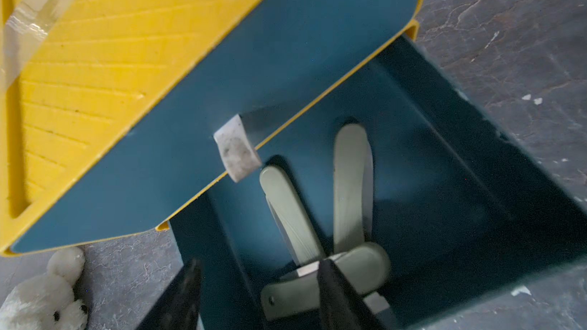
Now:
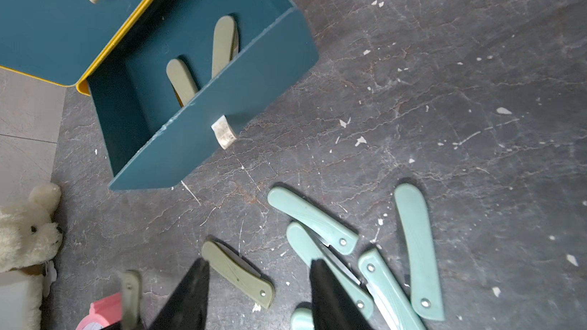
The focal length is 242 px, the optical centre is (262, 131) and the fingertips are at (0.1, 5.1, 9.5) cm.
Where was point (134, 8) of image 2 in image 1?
[261, 141]
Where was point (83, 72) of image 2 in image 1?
[167, 216]
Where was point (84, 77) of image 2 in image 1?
[167, 219]
